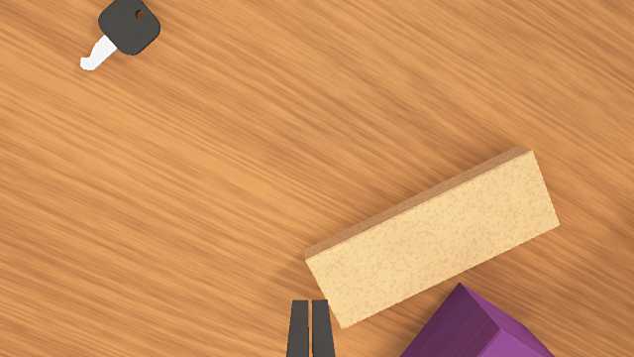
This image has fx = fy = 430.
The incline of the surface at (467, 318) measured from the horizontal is 90°.
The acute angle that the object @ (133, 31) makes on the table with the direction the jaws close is 39°.
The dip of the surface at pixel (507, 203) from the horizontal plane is 0°.
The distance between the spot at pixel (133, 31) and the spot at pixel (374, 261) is 0.156m.
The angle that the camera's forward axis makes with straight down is 13°.
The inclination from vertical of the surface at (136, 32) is 90°.
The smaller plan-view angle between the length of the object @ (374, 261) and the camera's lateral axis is 26°.
